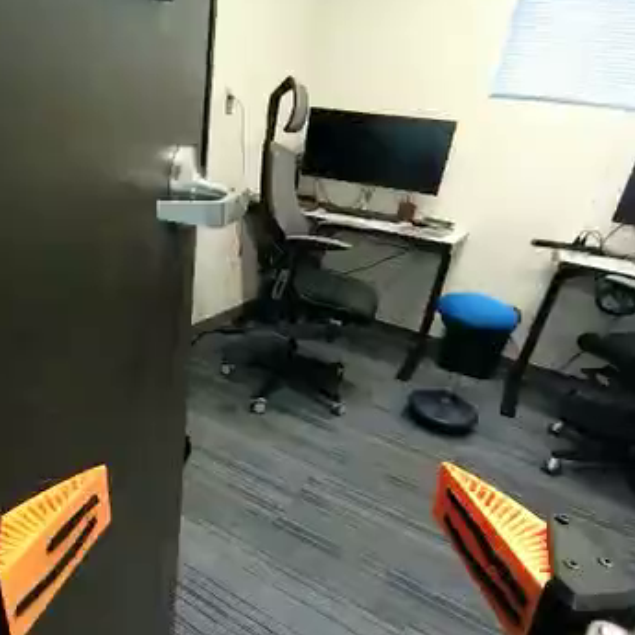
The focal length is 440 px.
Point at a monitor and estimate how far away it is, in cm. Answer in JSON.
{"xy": [361, 148], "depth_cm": 243.2}
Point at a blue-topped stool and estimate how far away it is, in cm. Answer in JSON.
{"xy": [479, 323], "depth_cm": 170.2}
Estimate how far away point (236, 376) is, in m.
2.24
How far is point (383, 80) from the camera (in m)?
2.45
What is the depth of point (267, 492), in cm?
151.9
